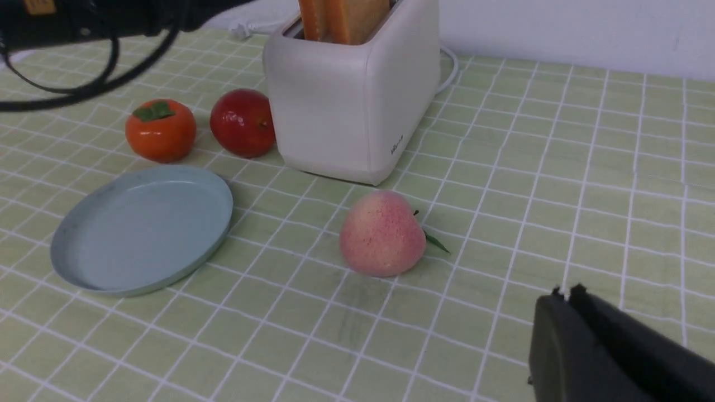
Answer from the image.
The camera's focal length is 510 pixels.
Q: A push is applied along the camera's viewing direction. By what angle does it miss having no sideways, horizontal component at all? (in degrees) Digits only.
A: 48
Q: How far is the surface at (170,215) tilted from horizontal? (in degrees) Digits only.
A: 2
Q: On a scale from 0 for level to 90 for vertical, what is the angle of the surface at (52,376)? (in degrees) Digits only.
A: 0
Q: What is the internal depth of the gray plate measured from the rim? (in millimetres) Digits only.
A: 14
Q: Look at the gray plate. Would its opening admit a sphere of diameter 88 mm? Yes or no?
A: yes
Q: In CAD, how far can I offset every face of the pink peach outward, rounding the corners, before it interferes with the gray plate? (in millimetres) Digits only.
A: 133
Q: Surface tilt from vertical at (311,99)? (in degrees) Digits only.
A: 3
